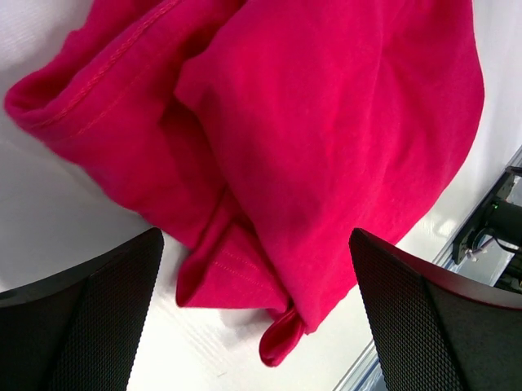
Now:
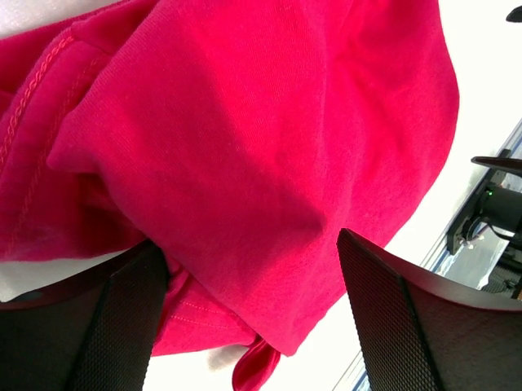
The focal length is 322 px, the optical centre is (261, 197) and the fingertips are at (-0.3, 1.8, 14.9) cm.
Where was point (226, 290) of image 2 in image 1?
[277, 243]
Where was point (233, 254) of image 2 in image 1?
[289, 207]
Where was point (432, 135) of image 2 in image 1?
[457, 130]
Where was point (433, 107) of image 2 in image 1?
[461, 103]
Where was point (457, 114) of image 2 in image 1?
[481, 112]
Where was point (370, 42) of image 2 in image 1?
[414, 38]
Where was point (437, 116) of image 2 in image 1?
[463, 112]
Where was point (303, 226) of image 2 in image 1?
[345, 194]
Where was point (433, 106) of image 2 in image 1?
[461, 102]
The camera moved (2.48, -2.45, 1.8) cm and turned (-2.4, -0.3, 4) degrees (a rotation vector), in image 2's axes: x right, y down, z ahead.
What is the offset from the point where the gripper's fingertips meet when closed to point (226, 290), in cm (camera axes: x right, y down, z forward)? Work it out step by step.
In image 1: (277, 243)
Lens distortion: small
Without the rotation = (277, 243) rotated by (2.4, 0.3, -4) degrees = (281, 228)
Parallax in y = 228 - 290 = -62 px
Pixels from centre = 228 - 197 = 31 px
Depth = (focal length · move down - pixels from centre · move ahead) / parallax = (322 · (-2.45) - 31 · 1.8) / (-62) = (-788.9 - 55.8) / (-62) = -844.7 / (-62) = 13.6 cm
Right of the camera = (x - centre x) · depth / focal length = (226 - 261) · 13.6 / 322 = -1.5 cm
Down from the camera = (y - centre y) · depth / focal length = (290 - 197) · 13.6 / 322 = 3.9 cm
Offset = (right, down, depth) - fingertips = (-1.5, 3.9, 13.6) - (-0.3, 1.8, 14.9) = (-1.2, 2.1, -1.3) cm
Between the fingers? yes
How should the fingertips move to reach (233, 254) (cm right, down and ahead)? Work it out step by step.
In image 1: (289, 207)
Lens distortion: small
Without the rotation = (289, 207) rotated by (2.4, 0.3, -4) degrees = (291, 191)
Parallax in y = 191 - 254 = -63 px
Pixels from centre = 191 - 197 = -6 px
Depth = (focal length · move down - pixels from centre · move ahead) / parallax = (322 · (-2.45) - (-6) · 1.8) / (-63) = (-788.9 - (-10.8)) / (-63) = -778.1 / (-63) = 12.4 cm
Right of the camera = (x - centre x) · depth / focal length = (233 - 261) · 12.4 / 322 = -1.1 cm
Down from the camera = (y - centre y) · depth / focal length = (254 - 197) · 12.4 / 322 = 2.2 cm
Offset = (right, down, depth) - fingertips = (-1.1, 2.2, 12.4) - (-0.3, 1.8, 14.9) = (-0.8, 0.4, -2.5) cm
Between the fingers? maybe
